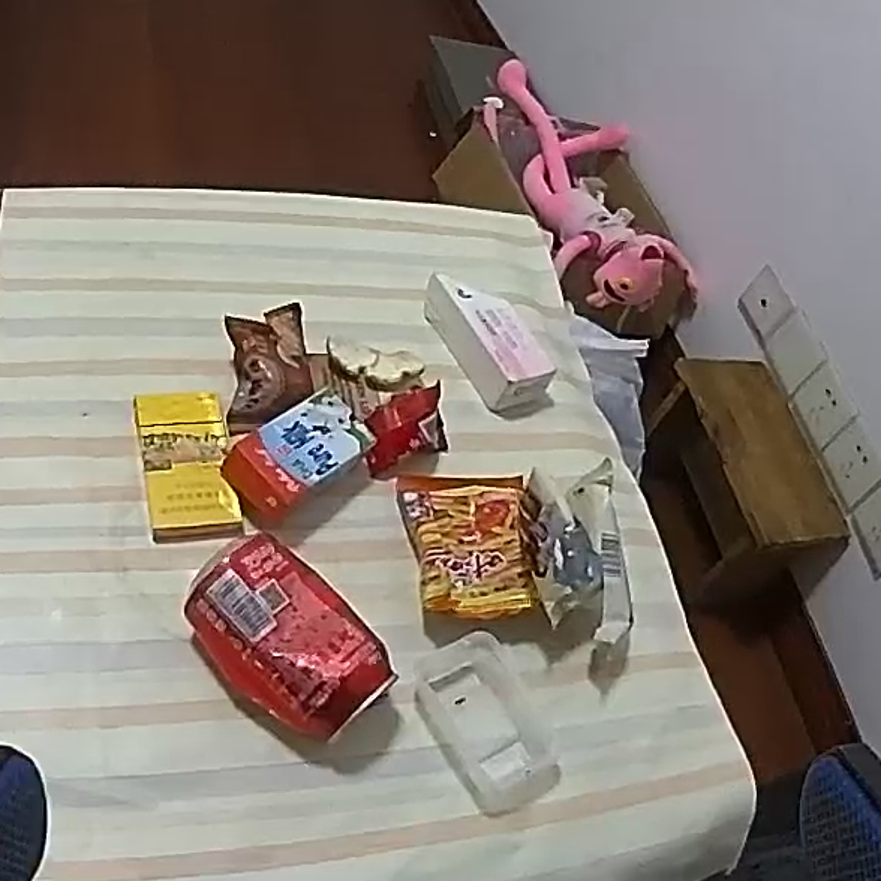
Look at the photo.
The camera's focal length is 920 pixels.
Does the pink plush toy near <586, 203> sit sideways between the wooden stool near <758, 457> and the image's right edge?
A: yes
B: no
B
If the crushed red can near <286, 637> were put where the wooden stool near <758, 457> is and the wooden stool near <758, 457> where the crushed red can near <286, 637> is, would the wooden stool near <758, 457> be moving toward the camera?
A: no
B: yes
B
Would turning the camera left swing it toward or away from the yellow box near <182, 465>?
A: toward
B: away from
A
